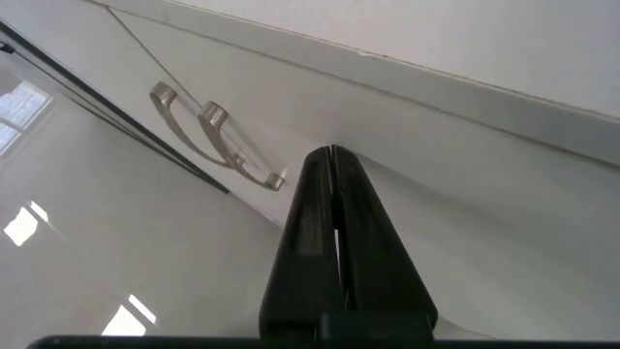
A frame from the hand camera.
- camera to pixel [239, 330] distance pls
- Approx. 85.9cm
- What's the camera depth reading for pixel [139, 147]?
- Approx. 118.5cm
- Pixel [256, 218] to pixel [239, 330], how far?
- Approx. 30.9cm
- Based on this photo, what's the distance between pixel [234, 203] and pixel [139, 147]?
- Approx. 49.1cm
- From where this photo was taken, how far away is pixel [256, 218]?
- Approx. 95.1cm
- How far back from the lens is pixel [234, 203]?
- Approx. 98.8cm
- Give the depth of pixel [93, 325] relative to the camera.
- Approx. 99.0cm
